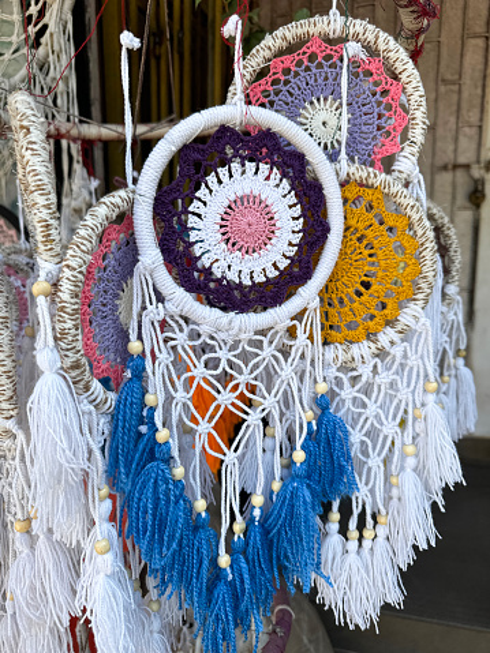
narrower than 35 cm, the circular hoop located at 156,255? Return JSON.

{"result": true}

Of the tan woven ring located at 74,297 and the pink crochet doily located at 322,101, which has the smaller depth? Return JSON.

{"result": "tan woven ring"}

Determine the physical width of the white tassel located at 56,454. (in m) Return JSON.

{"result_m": 0.042}

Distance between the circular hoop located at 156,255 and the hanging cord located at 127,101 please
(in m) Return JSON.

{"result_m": 0.121}

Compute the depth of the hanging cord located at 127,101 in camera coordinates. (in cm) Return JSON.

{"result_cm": 55.6}

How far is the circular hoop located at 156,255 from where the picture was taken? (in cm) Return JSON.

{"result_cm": 54.9}

